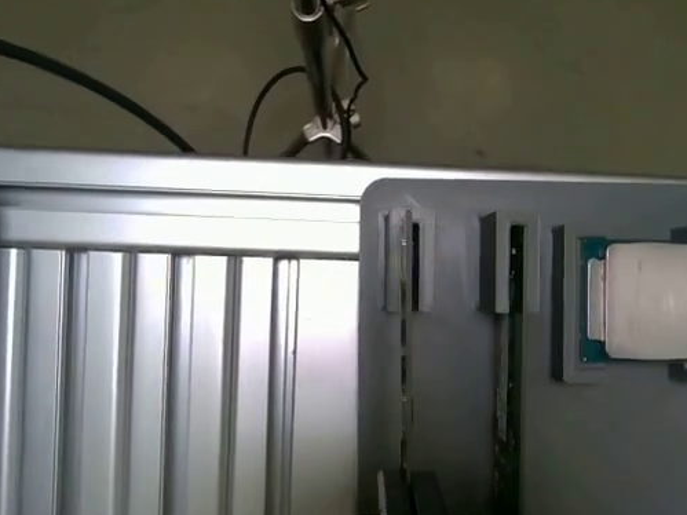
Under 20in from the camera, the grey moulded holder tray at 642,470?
Yes.
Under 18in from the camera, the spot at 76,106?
No.
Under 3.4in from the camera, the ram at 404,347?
No.
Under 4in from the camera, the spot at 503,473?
No.
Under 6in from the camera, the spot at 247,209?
No.
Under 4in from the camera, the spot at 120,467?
No.
